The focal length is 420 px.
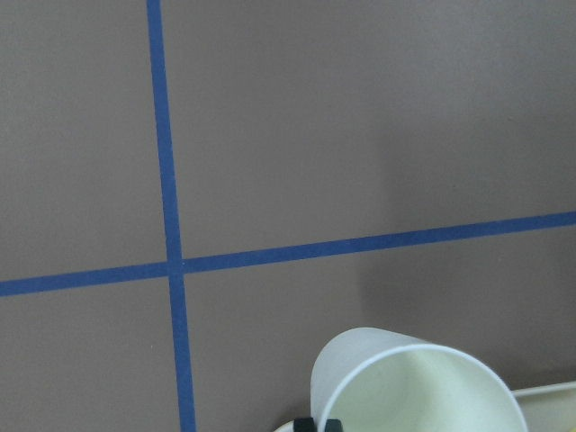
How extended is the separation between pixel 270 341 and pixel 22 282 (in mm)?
170

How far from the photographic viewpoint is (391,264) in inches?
11.67

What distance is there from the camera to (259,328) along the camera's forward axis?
0.932 feet

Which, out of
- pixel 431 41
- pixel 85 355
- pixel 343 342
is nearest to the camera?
pixel 343 342

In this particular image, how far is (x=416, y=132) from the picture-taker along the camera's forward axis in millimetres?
312

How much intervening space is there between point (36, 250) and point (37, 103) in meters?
0.10

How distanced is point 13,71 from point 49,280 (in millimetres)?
152

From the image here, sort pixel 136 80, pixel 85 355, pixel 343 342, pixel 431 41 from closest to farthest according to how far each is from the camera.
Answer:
pixel 343 342 → pixel 85 355 → pixel 136 80 → pixel 431 41

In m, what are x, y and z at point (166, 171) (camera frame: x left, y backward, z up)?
(0.086, -0.295, 0.033)

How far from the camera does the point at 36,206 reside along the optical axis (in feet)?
0.94

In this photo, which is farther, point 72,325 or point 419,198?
point 419,198

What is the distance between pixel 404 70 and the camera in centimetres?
31.8

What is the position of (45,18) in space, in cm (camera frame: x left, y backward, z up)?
(17.8, -30.5, 14.7)

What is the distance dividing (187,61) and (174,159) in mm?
75

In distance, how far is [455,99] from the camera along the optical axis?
318mm

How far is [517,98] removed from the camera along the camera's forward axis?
0.32 meters

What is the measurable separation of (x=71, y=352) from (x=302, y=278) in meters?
0.16

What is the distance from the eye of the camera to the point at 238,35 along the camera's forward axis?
0.31m

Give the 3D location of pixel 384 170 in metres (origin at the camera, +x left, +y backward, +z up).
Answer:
(-0.070, -0.306, 0.035)

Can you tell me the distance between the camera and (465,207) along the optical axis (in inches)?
12.05

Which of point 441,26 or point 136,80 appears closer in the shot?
point 136,80

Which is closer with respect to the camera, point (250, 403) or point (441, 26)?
point (250, 403)

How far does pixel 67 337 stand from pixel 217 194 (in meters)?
0.14
